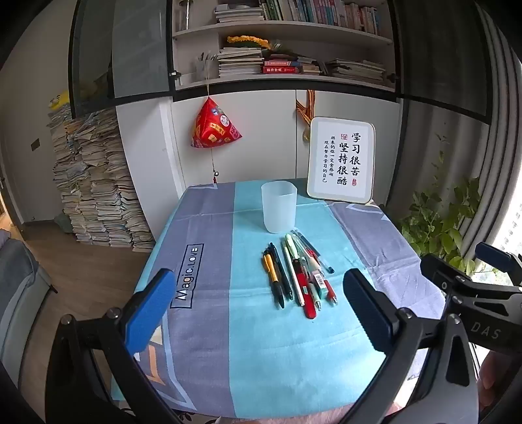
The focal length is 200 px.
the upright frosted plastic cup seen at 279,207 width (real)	2.8 inches
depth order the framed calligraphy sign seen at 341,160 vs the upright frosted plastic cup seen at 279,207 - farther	the framed calligraphy sign
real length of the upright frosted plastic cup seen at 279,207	4.6 inches
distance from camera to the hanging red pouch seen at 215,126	25.3 inches
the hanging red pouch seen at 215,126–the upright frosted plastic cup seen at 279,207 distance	16.8 inches
